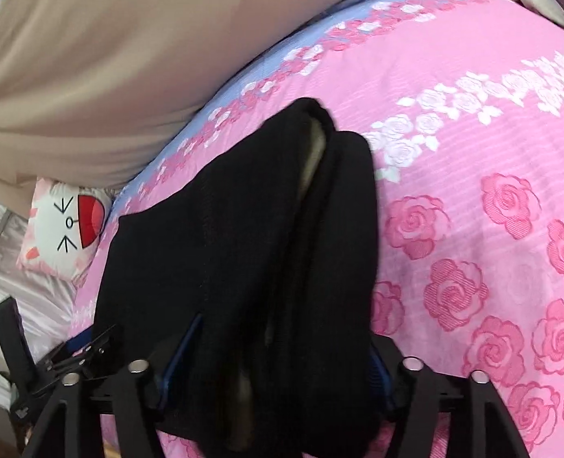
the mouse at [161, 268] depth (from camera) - not found
point [203, 123] z-depth - 18.4 inches
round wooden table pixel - not in the image
pants position in the image - [274, 263]
